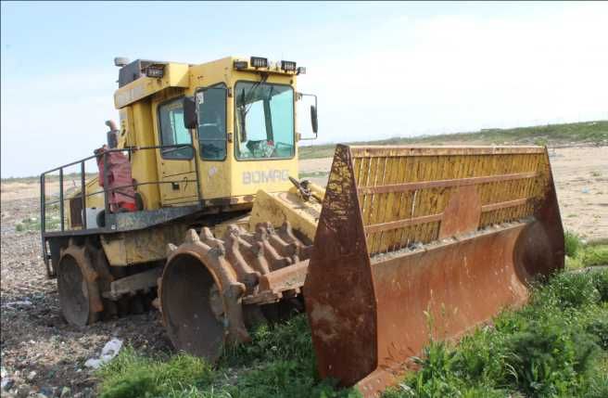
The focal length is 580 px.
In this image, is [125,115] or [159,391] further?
[125,115]

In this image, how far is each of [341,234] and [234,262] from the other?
1617 millimetres

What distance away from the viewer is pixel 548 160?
6375 millimetres

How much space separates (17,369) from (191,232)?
2.72 metres

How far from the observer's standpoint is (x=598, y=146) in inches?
617

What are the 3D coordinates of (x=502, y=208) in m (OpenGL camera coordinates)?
(2.01, -0.09, -5.88)

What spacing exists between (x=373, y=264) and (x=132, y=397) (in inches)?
91.8

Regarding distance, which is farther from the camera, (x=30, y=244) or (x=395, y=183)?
(x=30, y=244)

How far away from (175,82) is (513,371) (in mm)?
4846

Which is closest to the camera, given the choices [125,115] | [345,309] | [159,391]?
[345,309]

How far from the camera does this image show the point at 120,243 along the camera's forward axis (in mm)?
7449

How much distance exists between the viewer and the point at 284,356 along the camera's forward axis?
5.09 meters

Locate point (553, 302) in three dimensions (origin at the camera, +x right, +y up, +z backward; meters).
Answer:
(2.46, -1.02, -5.73)

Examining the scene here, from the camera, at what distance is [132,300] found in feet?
27.2

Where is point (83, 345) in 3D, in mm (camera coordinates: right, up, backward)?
(-2573, -1712, -6809)

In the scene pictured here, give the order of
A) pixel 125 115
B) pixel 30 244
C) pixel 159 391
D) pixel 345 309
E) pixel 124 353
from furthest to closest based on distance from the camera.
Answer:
pixel 30 244
pixel 125 115
pixel 124 353
pixel 159 391
pixel 345 309

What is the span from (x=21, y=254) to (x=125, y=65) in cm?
1113

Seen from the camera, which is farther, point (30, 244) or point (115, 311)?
point (30, 244)

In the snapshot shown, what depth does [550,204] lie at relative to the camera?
6430 millimetres

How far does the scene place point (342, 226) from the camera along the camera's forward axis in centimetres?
400

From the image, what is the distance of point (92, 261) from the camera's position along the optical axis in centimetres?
815

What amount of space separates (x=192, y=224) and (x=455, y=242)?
353 centimetres

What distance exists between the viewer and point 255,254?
538 cm
